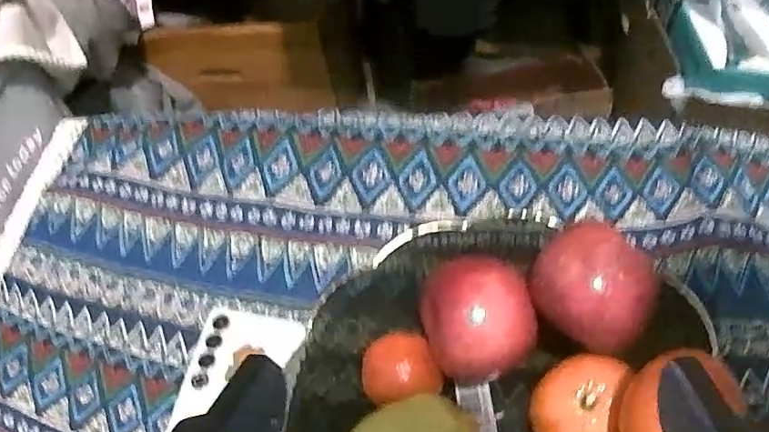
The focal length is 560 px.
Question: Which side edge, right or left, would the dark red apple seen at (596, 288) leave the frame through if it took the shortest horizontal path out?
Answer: Right.

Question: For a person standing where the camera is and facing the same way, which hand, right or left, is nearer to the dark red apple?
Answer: Right.

